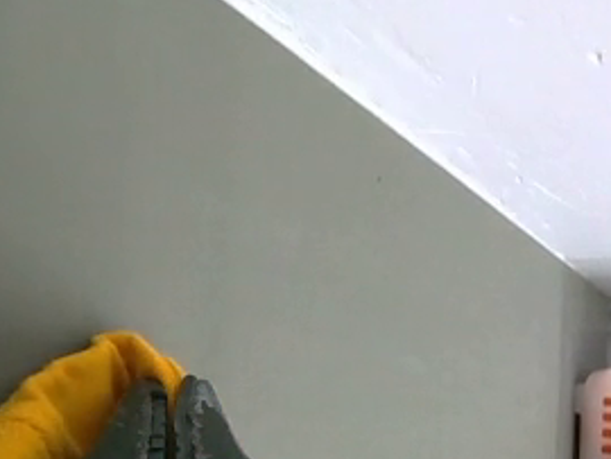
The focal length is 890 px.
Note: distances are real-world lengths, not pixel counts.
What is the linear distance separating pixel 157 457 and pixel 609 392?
0.566 metres

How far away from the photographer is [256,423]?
0.197 m

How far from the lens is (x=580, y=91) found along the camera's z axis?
0.823 ft

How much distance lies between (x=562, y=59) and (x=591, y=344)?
473 mm

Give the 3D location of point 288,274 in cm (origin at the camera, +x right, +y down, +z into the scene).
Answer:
(-0.4, 1.1, 21.1)

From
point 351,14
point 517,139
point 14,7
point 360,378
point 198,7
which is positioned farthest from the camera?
point 517,139

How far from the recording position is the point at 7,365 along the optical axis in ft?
0.405

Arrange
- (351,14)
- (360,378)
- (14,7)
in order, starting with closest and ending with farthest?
(14,7), (351,14), (360,378)

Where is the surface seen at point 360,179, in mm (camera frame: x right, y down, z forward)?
(15, -14, 252)

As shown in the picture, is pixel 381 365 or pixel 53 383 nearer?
pixel 53 383

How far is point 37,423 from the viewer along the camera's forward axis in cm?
12.1

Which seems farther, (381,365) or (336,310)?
(381,365)

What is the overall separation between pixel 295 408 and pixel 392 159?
9.3cm

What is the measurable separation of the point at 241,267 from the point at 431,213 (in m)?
0.137

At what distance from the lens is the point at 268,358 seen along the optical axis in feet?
0.660

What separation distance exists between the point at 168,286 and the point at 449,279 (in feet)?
0.615

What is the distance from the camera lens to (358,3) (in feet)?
0.644

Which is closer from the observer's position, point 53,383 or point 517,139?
point 53,383

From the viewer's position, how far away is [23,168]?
127mm

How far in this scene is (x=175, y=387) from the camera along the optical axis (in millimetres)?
141

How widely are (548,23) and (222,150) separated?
0.078 meters

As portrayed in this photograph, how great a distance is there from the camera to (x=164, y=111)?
162mm

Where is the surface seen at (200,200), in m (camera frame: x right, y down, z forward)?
(-0.021, -0.006, 0.174)
